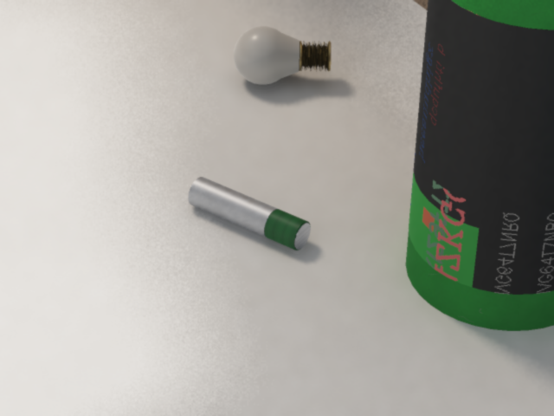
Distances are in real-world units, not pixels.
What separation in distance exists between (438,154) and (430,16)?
4.3 centimetres

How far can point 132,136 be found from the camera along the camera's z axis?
2.094 ft

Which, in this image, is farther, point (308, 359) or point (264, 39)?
point (264, 39)

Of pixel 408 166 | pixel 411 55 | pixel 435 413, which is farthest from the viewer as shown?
pixel 411 55

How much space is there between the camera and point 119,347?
54.5 cm

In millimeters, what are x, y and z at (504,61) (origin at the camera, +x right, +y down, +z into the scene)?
(65, -42, 499)

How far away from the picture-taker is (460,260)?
54.6cm

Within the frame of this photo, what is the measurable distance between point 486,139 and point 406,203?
97 millimetres

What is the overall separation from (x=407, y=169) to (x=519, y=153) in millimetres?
113

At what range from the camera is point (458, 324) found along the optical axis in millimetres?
558

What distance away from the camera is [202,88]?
665 millimetres

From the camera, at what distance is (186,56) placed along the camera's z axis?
68.3 cm

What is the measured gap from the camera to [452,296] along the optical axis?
55.6cm

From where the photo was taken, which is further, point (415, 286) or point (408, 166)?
point (408, 166)

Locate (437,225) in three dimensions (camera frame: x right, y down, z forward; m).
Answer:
(0.050, 0.006, 0.546)

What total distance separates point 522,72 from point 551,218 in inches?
2.12

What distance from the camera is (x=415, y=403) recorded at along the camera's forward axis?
1.731 feet

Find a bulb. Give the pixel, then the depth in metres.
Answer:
[276,55], 0.655 metres
